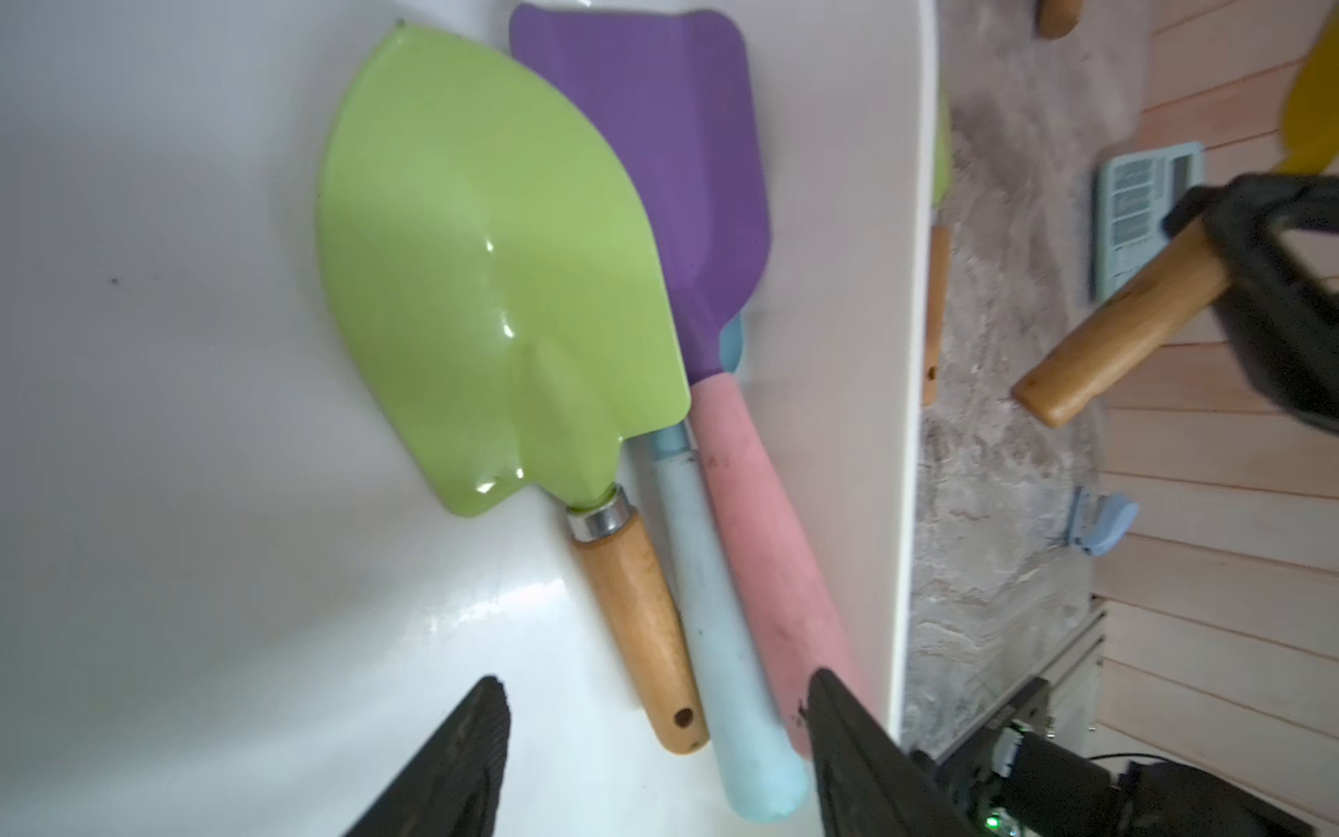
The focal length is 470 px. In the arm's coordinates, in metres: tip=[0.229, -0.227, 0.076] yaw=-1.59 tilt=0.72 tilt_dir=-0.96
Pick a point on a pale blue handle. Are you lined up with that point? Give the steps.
Pale blue handle: at (717, 616)
Going straight down, the gripper lands at: (549, 596)
Error right in the image ≈ 0.038 m
Error up in the image ≈ -0.004 m
Image right, in the arm's axes = (cos(yaw), sin(yaw)) = (cos(-1.59), sin(-1.59)) = (-0.019, -1.000)
Image up, in the arm's axes = (-sin(yaw), cos(yaw)) = (1.000, -0.019)
Move = error right * image right + error up * image up = 0.038 * (-0.019, -1.000) + (-0.004) * (1.000, -0.019) = (-0.005, -0.038) m
New position = tip + move = (0.229, -0.227) + (-0.005, -0.038) = (0.224, -0.265) m
Length of the move = sqrt((-0.005)^2 + (-0.038)^2) = 0.038 m
Lined up (within 0.02 m)? 0.038 >= 0.02, so no
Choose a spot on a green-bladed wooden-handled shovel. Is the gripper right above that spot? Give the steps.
Green-bladed wooden-handled shovel: at (492, 290)
Going straight down, the gripper lands at: (549, 596)
Error right in the image ≈ -0.021 m
Error up in the image ≈ 0.079 m
Image right, in the arm's axes = (cos(yaw), sin(yaw)) = (cos(-1.59), sin(-1.59)) = (-0.019, -1.000)
Image up, in the arm's axes = (-sin(yaw), cos(yaw)) = (1.000, -0.019)
Move = error right * image right + error up * image up = -0.021 * (-0.019, -1.000) + 0.079 * (1.000, -0.019) = (0.079, 0.019) m
New position = tip + move = (0.229, -0.227) + (0.079, 0.019) = (0.308, -0.208) m
Length of the move = sqrt(0.079^2 + 0.019^2) = 0.081 m
Lined up (within 0.02 m)? 0.081 >= 0.02, so no
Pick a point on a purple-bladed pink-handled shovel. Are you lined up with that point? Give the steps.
Purple-bladed pink-handled shovel: at (681, 145)
Going straight down, the gripper lands at: (549, 596)
Error right in the image ≈ 0.036 m
Error up in the image ≈ 0.125 m
Image right, in the arm's axes = (cos(yaw), sin(yaw)) = (cos(-1.59), sin(-1.59)) = (-0.019, -1.000)
Image up, in the arm's axes = (-sin(yaw), cos(yaw)) = (1.000, -0.019)
Move = error right * image right + error up * image up = 0.036 * (-0.019, -1.000) + 0.125 * (1.000, -0.019) = (0.124, -0.038) m
New position = tip + move = (0.229, -0.227) + (0.124, -0.038) = (0.353, -0.265) m
Length of the move = sqrt(0.124^2 + (-0.038)^2) = 0.130 m
Lined up (within 0.02 m)? 0.130 >= 0.02, so no
